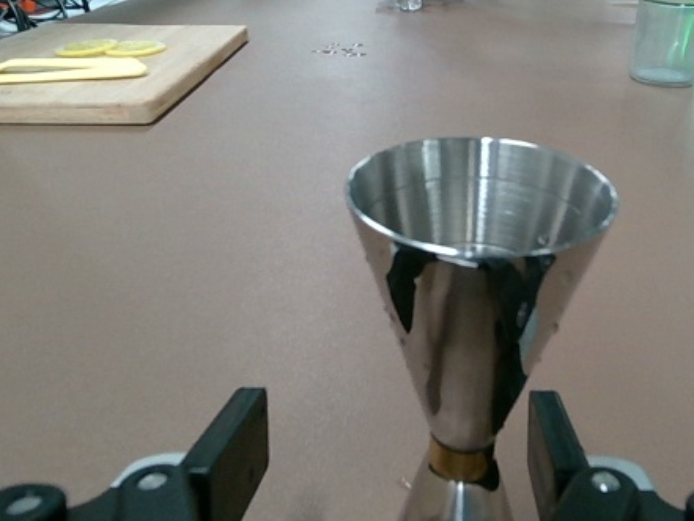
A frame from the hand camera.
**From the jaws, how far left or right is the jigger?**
20 mm right

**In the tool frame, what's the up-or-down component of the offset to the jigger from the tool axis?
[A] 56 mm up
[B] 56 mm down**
[A]

